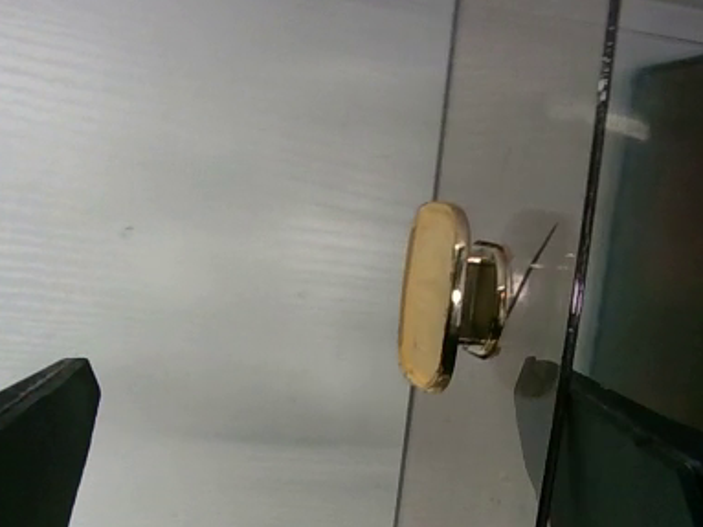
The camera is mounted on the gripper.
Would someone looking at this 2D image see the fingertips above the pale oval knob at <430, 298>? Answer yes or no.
no
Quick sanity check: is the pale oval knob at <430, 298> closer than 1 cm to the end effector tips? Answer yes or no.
no
